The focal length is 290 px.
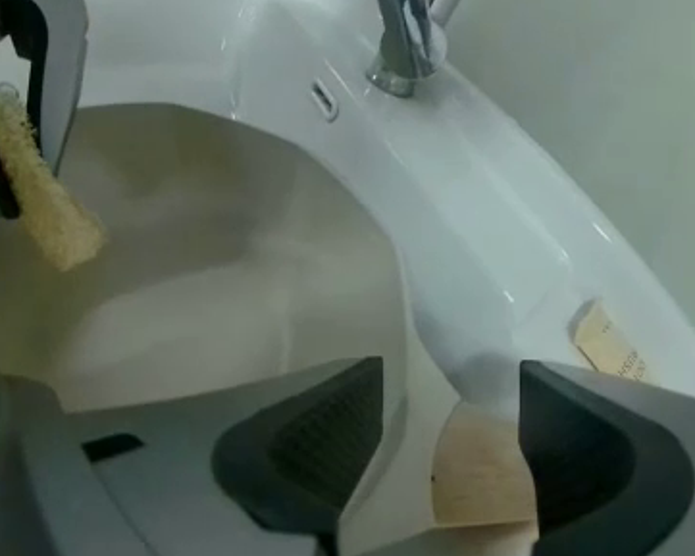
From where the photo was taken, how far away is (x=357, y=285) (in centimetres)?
19.6

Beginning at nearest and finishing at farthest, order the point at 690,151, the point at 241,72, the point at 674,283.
the point at 690,151
the point at 674,283
the point at 241,72

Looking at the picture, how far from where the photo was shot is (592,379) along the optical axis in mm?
67

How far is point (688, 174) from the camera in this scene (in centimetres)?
14.4

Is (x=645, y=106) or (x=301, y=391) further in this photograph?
(x=645, y=106)

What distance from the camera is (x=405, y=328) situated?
16.1cm

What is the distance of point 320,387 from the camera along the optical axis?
9.0 cm

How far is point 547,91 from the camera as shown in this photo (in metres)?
0.235

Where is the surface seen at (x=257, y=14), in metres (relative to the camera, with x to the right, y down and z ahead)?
(-0.148, -0.326, 0.299)

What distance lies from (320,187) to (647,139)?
330mm

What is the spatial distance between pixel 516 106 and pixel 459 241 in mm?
260

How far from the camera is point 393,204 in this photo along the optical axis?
18.2 cm

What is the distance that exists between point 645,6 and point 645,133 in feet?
0.493

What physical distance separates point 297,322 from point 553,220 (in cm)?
20.1

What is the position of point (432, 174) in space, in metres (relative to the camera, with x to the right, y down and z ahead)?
(0.054, -0.069, 0.180)

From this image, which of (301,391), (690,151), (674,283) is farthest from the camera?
(674,283)

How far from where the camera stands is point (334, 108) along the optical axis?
21.2 centimetres

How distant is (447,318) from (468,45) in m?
0.376

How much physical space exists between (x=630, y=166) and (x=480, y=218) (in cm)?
21.6

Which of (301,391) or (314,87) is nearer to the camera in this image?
(301,391)

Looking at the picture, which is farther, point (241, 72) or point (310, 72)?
point (241, 72)

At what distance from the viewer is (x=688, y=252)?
16.7 cm

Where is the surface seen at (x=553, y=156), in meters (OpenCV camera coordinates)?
(0.234, -0.136, 0.258)
